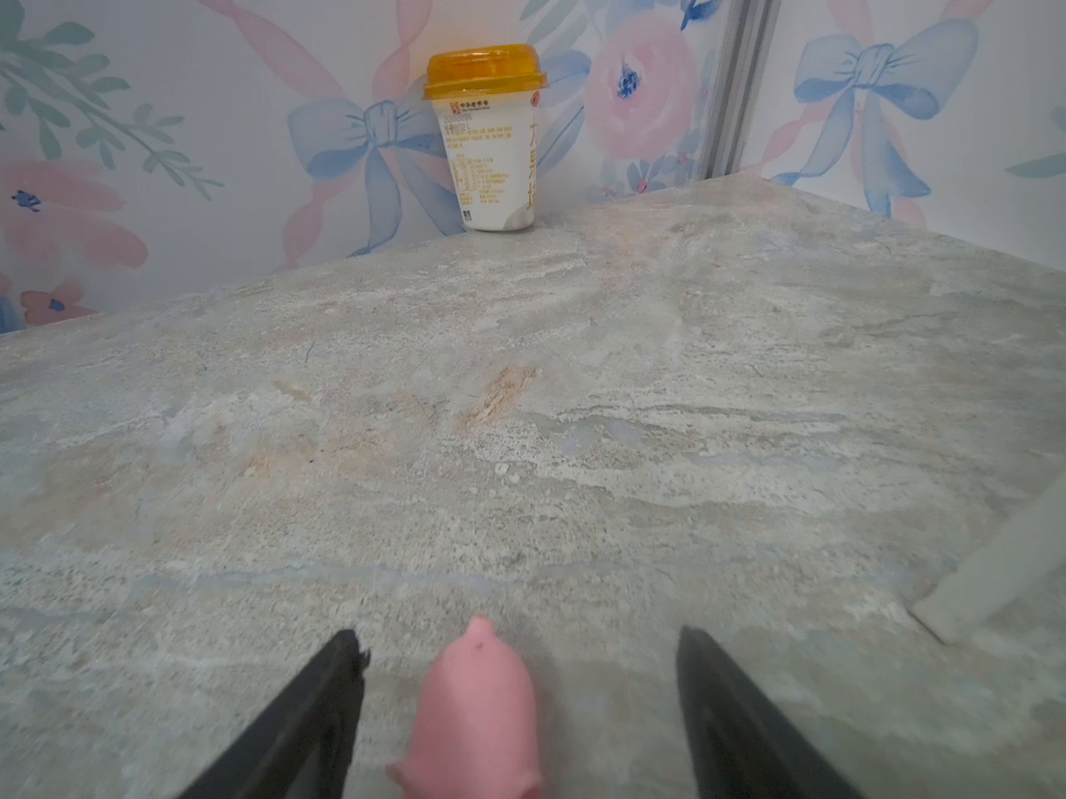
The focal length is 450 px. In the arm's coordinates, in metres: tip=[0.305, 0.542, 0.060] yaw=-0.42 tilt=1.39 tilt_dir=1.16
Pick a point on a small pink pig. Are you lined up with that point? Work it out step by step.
Small pink pig: pixel (472, 747)
Spot straight below the gripper: (529, 694)
Gap right in the picture: about -0.013 m
Gap up in the picture: about -0.011 m
Picture right, in the arm's axes = (cos(yaw), sin(yaw)) = (cos(-0.42), sin(-0.42)) = (0.913, -0.408)
Picture up, in the arm's axes = (-sin(yaw), cos(yaw)) = (0.408, 0.913)
Move = gap right * picture right + gap up * picture up = -0.013 * (0.913, -0.408) + (-0.011) * (0.408, 0.913) = (-0.016, -0.005) m
Goal = tip + move = (0.305, 0.542) + (-0.016, -0.005) = (0.289, 0.537) m
Length of the move = sqrt((-0.016)^2 + (-0.005)^2) = 0.017 m
Lined up (within 0.02 m)? 0.017 < 0.02, so yes
